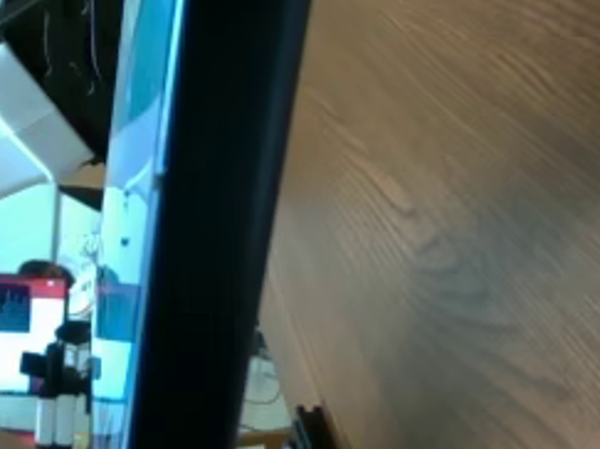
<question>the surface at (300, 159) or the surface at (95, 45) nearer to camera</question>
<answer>The surface at (95, 45)</answer>
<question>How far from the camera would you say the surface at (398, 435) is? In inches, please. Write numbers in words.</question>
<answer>Twenty inches</answer>
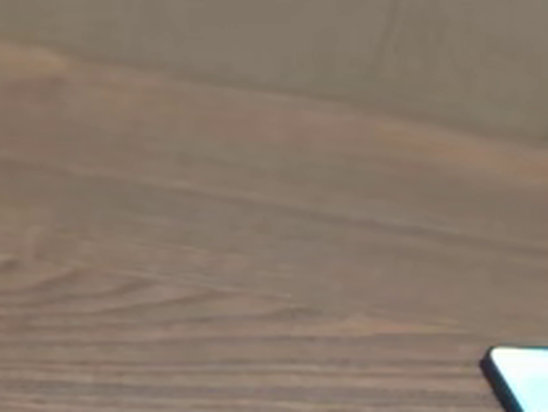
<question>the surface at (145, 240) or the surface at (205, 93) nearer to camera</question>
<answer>The surface at (145, 240)</answer>
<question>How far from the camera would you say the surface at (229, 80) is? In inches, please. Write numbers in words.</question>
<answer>Twenty-five inches</answer>
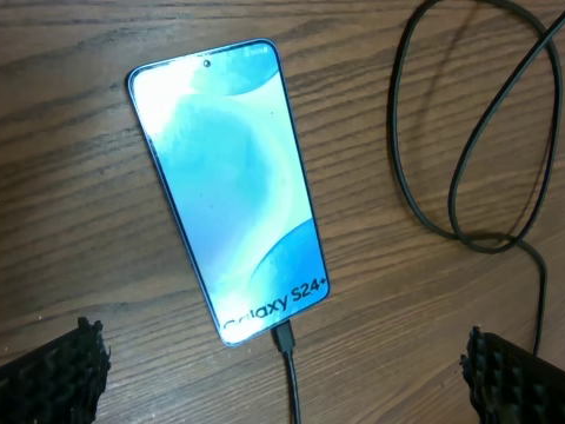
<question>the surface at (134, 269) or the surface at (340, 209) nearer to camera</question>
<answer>The surface at (134, 269)</answer>
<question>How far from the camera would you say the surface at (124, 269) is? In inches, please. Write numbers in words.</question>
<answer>Eight inches</answer>
